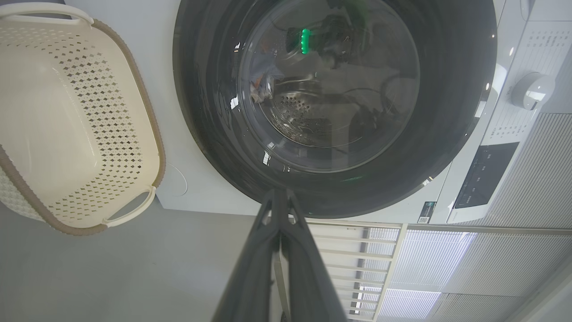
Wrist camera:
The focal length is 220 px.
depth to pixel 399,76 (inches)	12.5
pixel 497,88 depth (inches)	12.4
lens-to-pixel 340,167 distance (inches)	15.8
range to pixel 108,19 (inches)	13.6
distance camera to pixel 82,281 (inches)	15.3
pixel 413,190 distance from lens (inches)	14.6
